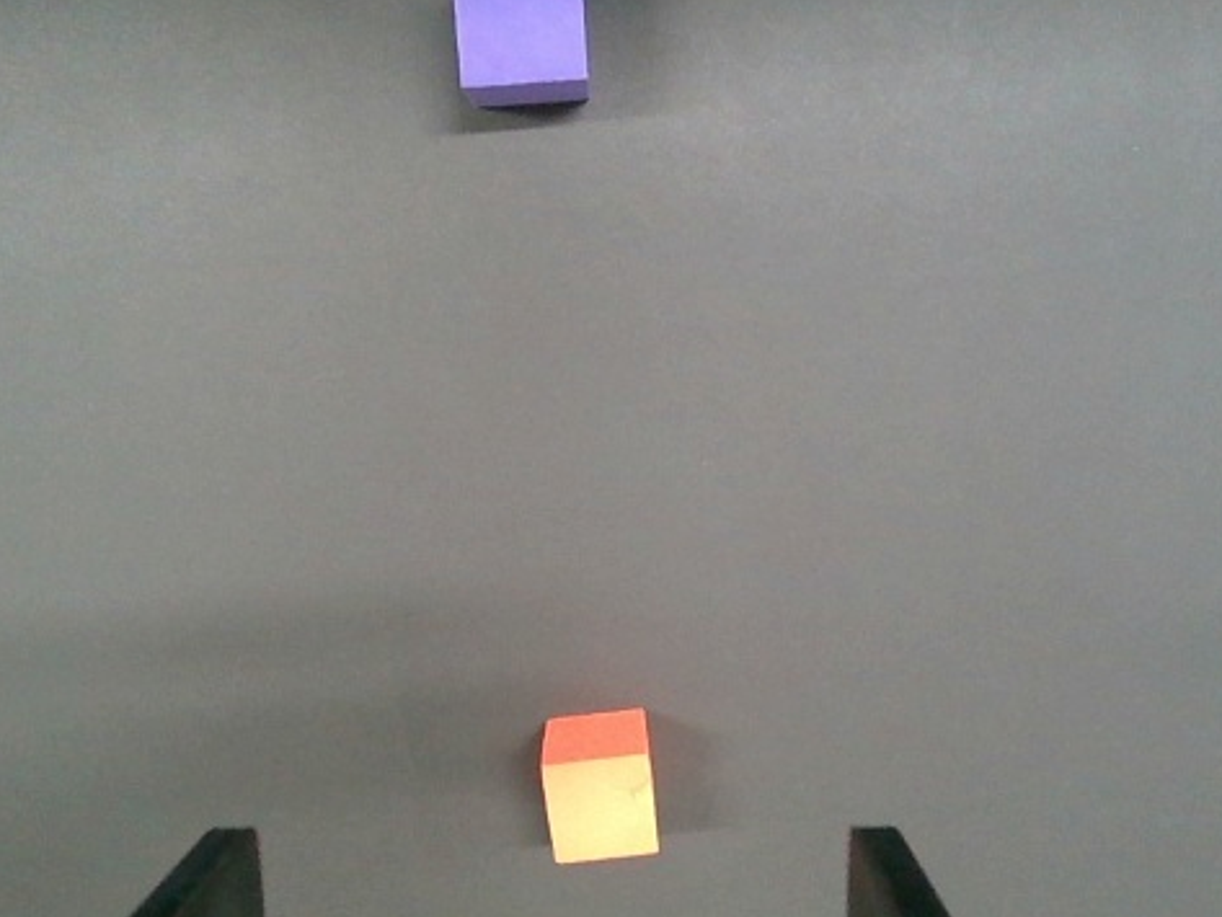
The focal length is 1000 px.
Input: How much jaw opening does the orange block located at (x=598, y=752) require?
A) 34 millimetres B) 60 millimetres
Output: B)
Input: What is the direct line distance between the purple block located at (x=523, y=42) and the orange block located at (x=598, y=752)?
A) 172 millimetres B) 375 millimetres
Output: B)
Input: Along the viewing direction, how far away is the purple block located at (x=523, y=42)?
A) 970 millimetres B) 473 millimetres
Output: B)
